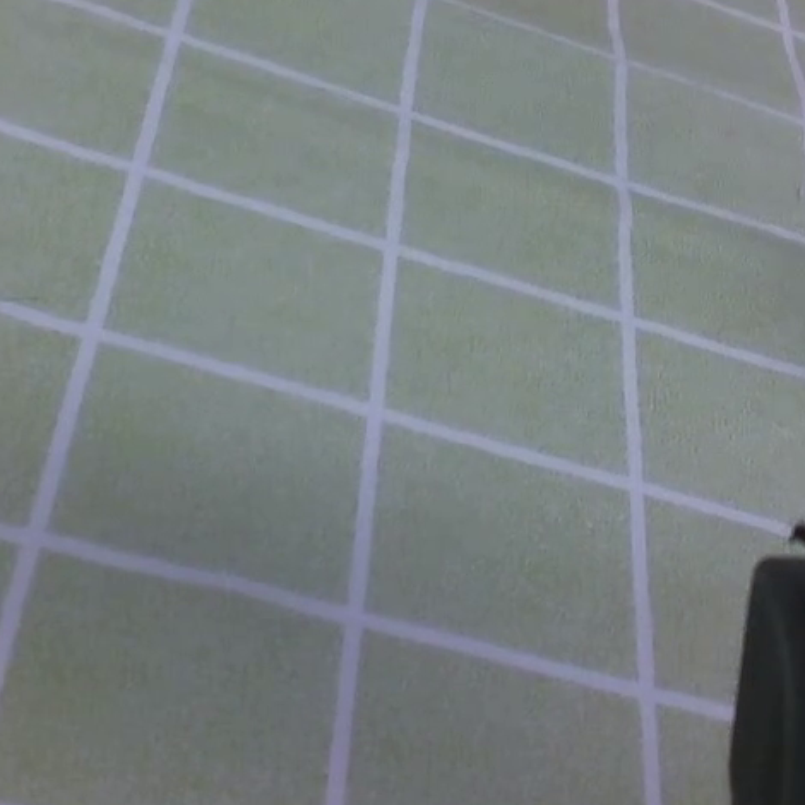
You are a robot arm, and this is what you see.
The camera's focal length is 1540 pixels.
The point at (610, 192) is 0 mm above the tabletop.
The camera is 193 mm above the tabletop.
